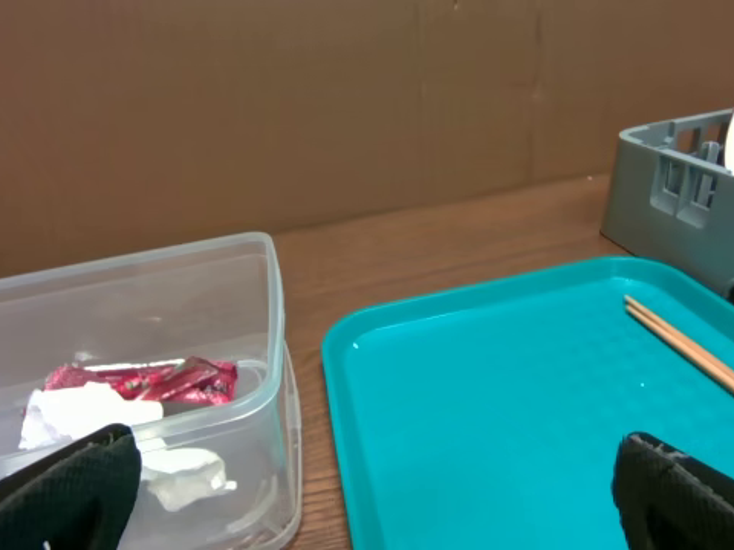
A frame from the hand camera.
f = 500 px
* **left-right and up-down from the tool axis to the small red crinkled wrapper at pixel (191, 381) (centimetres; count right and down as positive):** -12.4, 13.5
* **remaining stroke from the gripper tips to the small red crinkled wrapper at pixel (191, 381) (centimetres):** 19.4
